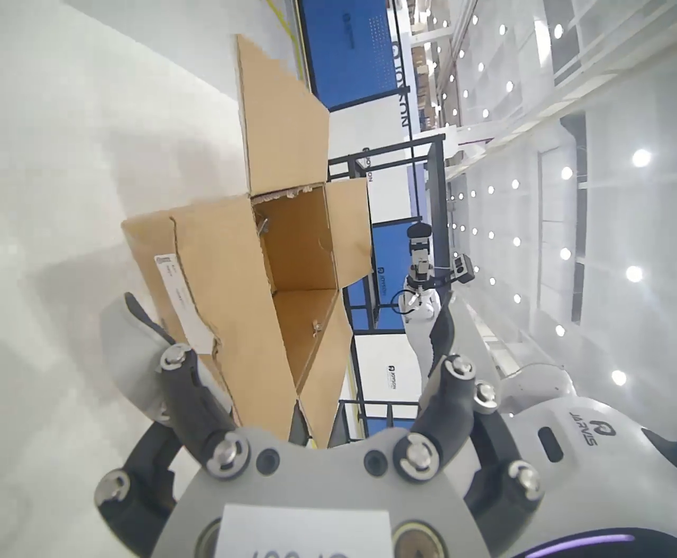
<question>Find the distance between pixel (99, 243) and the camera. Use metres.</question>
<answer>Approximately 0.244 metres.</answer>
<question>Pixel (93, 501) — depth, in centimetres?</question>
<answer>Approximately 20.9 centimetres.</answer>
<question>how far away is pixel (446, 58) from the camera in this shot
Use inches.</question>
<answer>Approximately 181.6 inches.</answer>
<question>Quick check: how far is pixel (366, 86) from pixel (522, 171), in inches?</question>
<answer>Approximately 137.1 inches.</answer>
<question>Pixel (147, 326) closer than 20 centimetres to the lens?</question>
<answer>Yes.</answer>
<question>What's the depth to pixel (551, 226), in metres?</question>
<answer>Approximately 3.976 metres.</answer>
